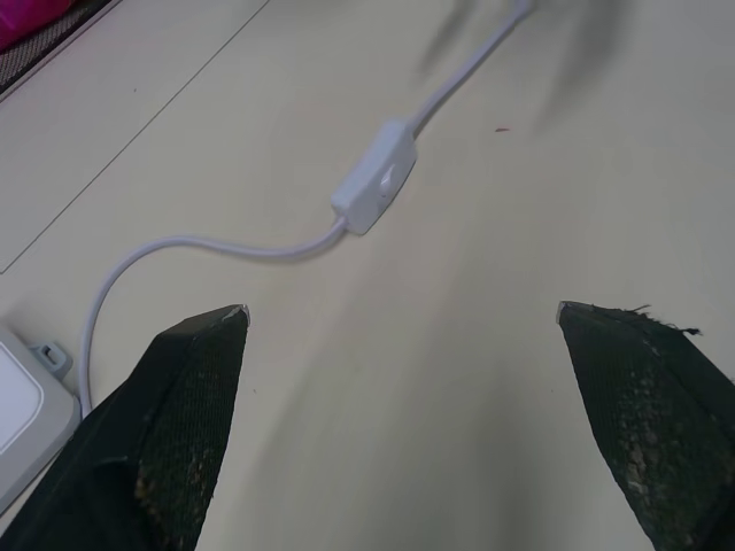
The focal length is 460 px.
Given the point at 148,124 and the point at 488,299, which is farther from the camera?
the point at 148,124

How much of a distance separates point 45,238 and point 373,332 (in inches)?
8.91

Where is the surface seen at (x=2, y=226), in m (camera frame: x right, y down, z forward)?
(-0.242, -0.034, 0.296)

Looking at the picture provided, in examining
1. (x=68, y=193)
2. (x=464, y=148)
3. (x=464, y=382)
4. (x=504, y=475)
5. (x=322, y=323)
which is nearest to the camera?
(x=504, y=475)

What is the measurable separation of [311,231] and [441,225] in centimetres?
6.6

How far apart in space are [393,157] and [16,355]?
0.197m

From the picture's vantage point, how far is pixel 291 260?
0.742ft

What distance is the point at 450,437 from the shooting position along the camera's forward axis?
0.164m

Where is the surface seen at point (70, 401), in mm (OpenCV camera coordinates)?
(-135, 56, 203)

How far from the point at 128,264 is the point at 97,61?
0.249 metres

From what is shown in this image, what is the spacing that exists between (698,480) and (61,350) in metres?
0.260

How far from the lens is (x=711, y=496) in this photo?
59 mm

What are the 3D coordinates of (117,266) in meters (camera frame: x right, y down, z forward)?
(-0.139, -0.006, 0.251)

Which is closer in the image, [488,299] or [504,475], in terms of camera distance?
[504,475]

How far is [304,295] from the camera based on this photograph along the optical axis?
0.214 m

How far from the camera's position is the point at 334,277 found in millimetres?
215

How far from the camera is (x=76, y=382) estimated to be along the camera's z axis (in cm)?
22.0

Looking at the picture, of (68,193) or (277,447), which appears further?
(68,193)

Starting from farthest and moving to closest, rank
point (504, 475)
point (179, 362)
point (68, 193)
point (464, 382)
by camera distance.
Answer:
point (68, 193) > point (464, 382) > point (504, 475) > point (179, 362)

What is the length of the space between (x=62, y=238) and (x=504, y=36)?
29.9 centimetres

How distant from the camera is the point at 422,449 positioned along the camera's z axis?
16.6 cm

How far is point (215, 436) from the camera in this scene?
81 millimetres

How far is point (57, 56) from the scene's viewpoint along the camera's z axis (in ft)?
1.338
